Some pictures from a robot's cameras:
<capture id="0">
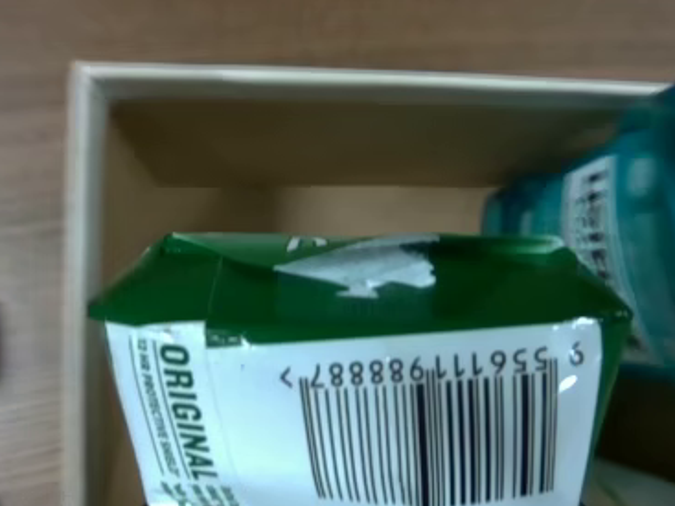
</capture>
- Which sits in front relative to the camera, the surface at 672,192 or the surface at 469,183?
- It's the surface at 672,192.
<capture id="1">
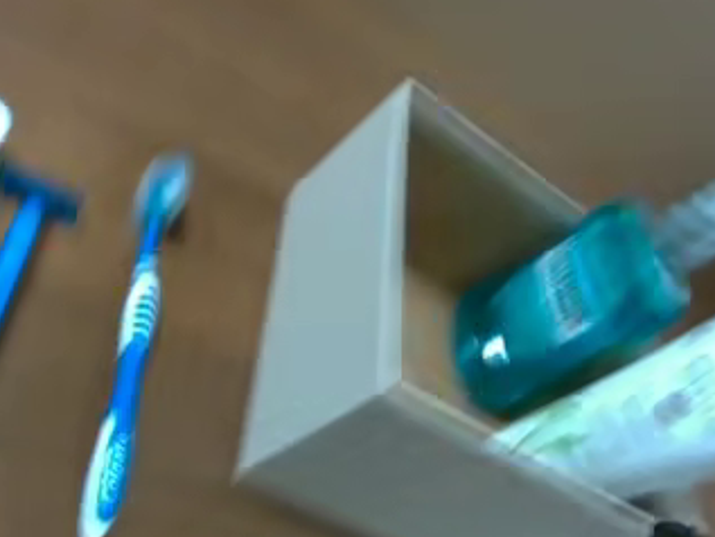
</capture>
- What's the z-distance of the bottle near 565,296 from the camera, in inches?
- It's about 15.8 inches away.
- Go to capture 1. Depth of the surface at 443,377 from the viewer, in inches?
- It's about 17.4 inches away.
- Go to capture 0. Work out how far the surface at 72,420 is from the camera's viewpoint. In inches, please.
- 5.3 inches from the camera.
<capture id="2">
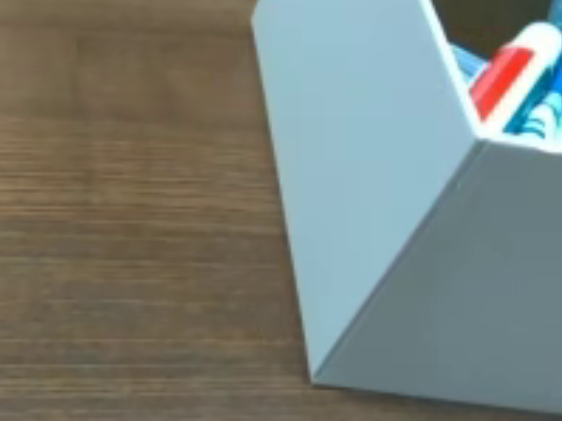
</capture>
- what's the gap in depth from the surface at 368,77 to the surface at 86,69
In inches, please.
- About 2.9 inches further away.
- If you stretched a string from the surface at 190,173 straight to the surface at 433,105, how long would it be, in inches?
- Approximately 4.5 inches.
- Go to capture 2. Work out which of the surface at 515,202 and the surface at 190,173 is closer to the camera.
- That would be the surface at 515,202.
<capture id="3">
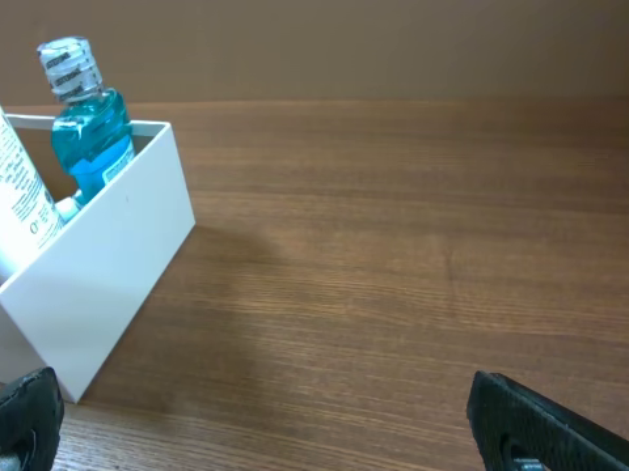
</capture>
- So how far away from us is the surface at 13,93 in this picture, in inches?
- That's 24.7 inches.
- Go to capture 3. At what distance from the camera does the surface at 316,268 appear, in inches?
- It's 13.6 inches away.
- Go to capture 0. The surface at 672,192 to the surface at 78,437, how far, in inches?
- Estimated: 5.6 inches.
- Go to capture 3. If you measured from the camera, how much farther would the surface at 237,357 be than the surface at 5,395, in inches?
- About 8.3 inches further away.
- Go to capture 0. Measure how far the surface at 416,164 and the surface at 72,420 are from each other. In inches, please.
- It's about 5.5 inches.
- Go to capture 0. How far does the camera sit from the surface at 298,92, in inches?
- About 6.0 inches.
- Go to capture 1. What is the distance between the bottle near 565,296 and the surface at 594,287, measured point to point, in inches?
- The distance is about 0.7 inches.
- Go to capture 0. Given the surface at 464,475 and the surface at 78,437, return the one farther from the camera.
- The farther one is the surface at 78,437.
